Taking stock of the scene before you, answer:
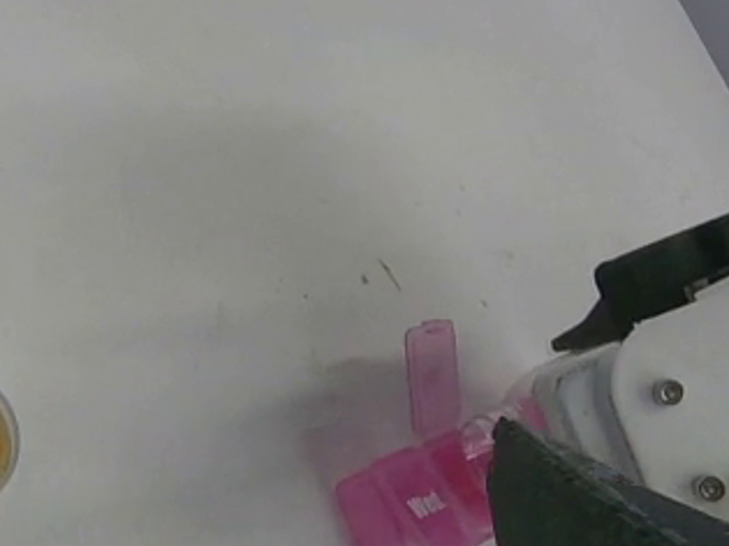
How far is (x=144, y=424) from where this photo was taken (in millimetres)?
270

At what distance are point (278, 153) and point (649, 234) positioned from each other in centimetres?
27.6

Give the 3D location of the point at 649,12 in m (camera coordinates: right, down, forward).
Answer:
(0.210, -0.195, 0.735)

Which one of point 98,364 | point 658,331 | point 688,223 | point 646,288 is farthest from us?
point 688,223

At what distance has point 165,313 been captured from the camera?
29.5 centimetres

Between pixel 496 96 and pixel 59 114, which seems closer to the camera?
pixel 59 114

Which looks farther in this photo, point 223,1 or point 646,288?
point 223,1

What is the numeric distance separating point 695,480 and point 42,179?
0.208 metres

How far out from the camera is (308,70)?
41.0 cm

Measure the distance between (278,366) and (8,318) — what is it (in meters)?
0.100

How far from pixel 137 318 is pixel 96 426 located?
4.2 cm

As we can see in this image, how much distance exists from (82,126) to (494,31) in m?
0.308

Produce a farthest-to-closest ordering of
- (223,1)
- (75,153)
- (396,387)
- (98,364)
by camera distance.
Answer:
1. (223,1)
2. (396,387)
3. (75,153)
4. (98,364)

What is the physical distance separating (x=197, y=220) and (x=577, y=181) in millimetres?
275

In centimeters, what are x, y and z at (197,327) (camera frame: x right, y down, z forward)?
(-5.6, 1.8, 30.2)

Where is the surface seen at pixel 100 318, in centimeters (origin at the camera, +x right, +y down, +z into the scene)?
(-8.3, 1.4, 27.7)

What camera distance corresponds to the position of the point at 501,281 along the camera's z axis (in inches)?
17.19

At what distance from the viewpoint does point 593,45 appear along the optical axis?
63.7 centimetres

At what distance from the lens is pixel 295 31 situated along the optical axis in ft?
1.369

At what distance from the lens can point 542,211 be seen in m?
0.492

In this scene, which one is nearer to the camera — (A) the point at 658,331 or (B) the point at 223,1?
(A) the point at 658,331

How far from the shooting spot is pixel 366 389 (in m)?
0.344

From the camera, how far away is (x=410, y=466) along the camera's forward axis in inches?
11.98
